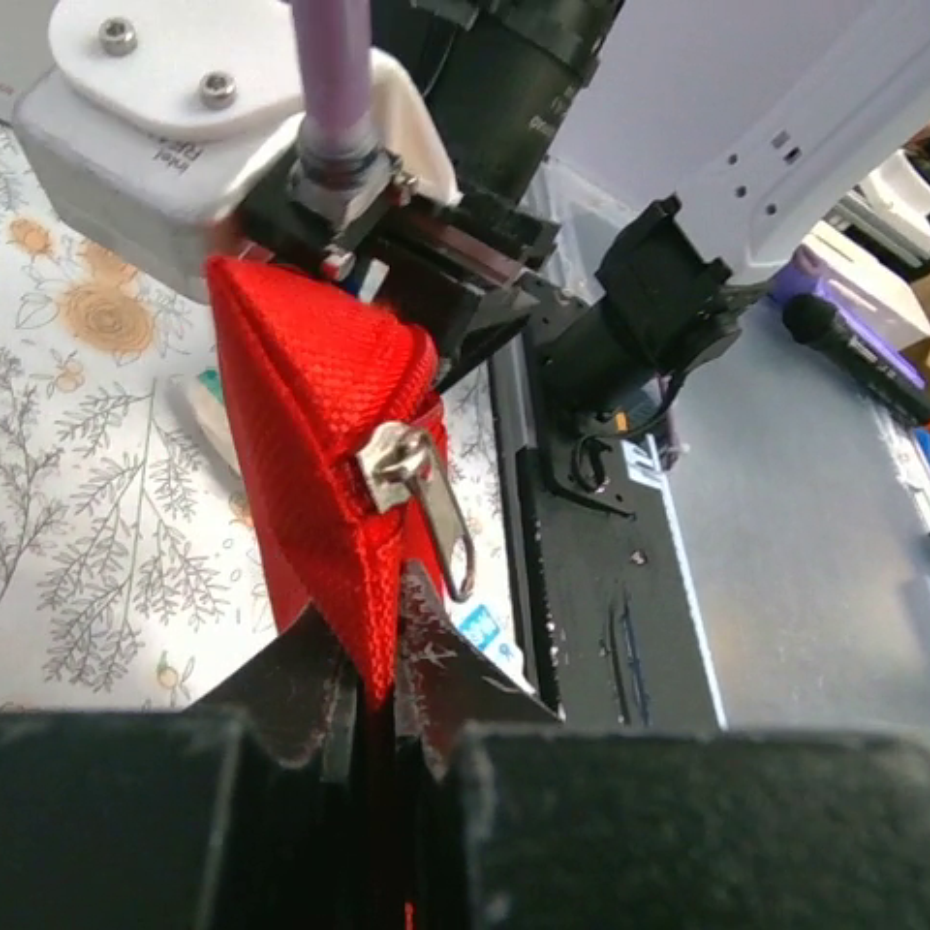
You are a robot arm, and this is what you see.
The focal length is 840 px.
What side-to-side motion aligns the claw with the red first-aid pouch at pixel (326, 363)? Use a full sentence. -> The lateral offset of the red first-aid pouch from the gripper fingertips is 5 mm to the left.
